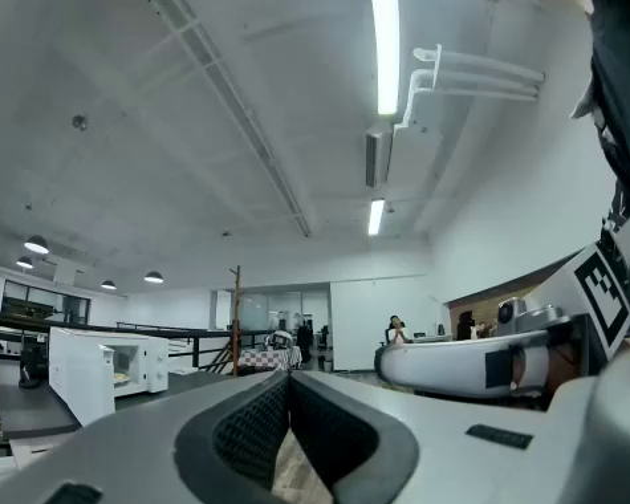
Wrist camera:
Query: Say the depth of the spot at pixel (330, 187). A rough figure will do.
Result: 3.6 m
Query: Does this frame include the white microwave? True or false?
Result: true
Query: Please compare the spot at pixel (393, 318) and the spot at pixel (191, 300) and say which is nearer to the camera.
Result: the spot at pixel (393, 318)
